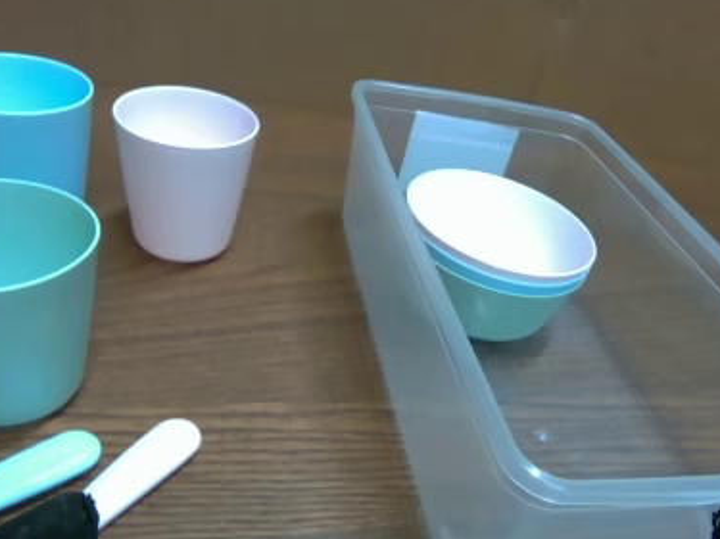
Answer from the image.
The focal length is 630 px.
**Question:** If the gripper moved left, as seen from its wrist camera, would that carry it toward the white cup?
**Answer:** Yes.

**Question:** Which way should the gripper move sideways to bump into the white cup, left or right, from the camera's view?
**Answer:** Left.

